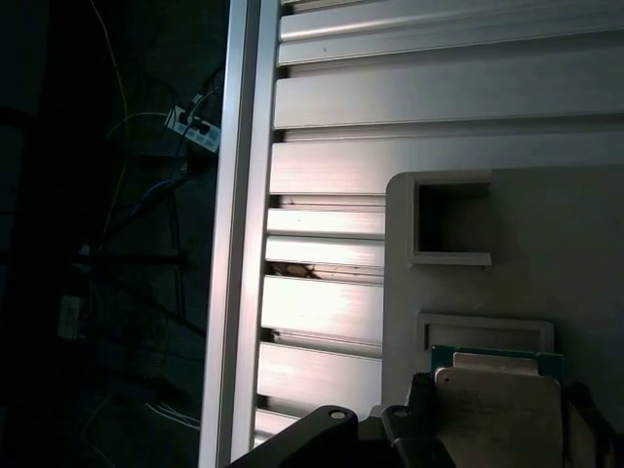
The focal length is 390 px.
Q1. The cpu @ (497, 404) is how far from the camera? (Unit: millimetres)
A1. 122

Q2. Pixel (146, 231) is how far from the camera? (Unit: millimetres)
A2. 1226

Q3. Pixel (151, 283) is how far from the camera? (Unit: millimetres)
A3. 1225

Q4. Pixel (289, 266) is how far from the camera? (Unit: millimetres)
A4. 238

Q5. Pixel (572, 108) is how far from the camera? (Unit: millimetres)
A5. 193

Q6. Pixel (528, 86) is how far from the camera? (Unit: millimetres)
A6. 198

